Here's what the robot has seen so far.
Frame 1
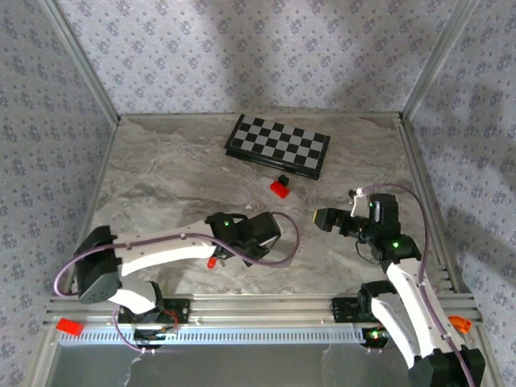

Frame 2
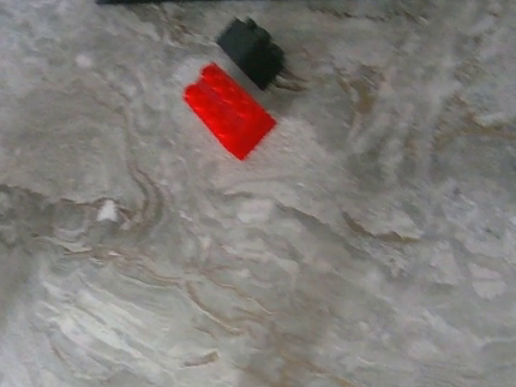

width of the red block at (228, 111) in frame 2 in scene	3.1 centimeters.
